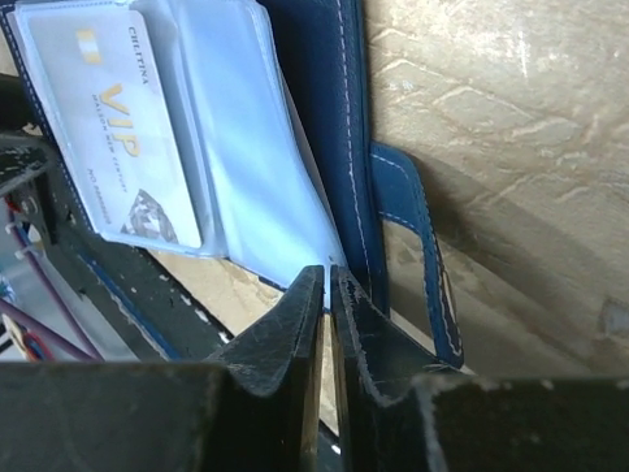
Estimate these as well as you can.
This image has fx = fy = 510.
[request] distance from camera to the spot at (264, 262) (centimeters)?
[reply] About 18 centimeters.
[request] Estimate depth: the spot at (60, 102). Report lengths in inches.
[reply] I'd say 7 inches.
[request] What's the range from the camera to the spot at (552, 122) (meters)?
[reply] I'd say 0.09 meters.
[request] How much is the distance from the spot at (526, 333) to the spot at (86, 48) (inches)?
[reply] Estimated: 6 inches.
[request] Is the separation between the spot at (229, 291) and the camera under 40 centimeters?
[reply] yep
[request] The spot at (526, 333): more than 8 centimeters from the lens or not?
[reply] yep
